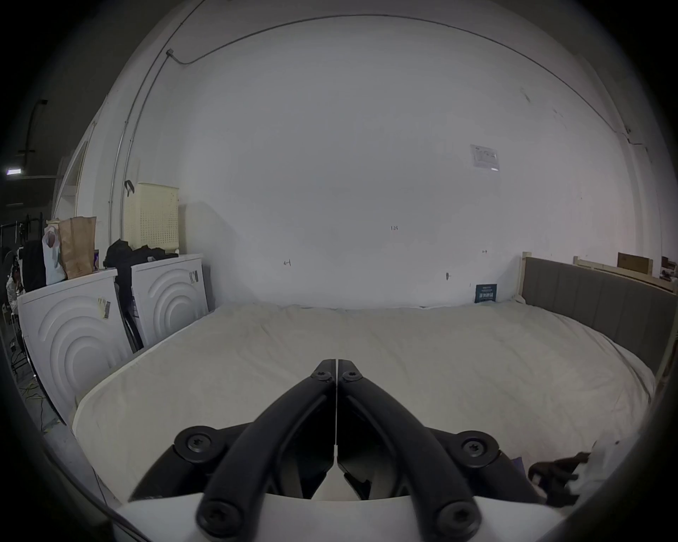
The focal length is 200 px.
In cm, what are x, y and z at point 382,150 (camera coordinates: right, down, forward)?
(25.4, -72.1, 103.9)

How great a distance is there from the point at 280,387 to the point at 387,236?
0.94 metres

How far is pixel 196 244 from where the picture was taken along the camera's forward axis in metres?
1.26

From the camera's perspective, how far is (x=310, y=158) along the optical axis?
3.573 ft

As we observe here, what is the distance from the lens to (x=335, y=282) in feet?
3.90

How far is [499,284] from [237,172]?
192.8cm

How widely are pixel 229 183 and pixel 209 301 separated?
2.892ft

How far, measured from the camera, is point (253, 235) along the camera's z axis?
3.946ft

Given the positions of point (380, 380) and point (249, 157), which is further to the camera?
point (249, 157)

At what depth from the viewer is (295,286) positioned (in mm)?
1219

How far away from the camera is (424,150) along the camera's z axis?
1.01 metres

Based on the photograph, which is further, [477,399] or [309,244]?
[309,244]

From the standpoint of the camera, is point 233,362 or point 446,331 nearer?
point 233,362

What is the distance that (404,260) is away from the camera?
1.13 m

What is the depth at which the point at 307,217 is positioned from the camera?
114.9cm

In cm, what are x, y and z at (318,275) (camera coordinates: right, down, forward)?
(-12.5, 1.7, 119.4)

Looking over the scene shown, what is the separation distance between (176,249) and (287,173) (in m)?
0.95
